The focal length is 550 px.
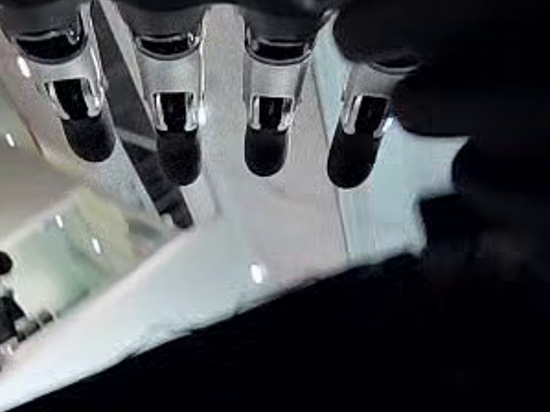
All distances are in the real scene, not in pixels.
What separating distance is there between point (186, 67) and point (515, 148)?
0.393 ft

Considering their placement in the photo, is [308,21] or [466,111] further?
[308,21]

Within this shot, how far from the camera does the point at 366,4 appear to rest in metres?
0.08

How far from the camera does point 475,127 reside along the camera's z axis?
7.8 centimetres

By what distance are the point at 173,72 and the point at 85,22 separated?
1.35 inches

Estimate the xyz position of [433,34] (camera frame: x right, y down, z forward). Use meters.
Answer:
(0.019, -0.021, 0.074)

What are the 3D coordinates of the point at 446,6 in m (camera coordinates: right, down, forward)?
(0.020, -0.022, 0.069)

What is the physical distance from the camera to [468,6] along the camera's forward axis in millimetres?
68

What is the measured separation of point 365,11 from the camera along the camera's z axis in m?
0.08

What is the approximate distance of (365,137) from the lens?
0.19 m

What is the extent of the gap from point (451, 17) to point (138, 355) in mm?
137

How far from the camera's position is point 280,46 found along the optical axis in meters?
0.16

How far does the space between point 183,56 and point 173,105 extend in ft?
0.07

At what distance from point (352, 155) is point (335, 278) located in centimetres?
4.9

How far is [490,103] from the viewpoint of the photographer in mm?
74

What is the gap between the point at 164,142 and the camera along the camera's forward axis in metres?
0.20

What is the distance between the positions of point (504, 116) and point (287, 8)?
0.195ft

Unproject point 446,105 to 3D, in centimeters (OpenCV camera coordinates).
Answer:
(2.3, -1.3, 8.0)

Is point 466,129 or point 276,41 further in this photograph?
point 276,41

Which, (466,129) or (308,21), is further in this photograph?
(308,21)

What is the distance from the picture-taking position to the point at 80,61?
0.518ft
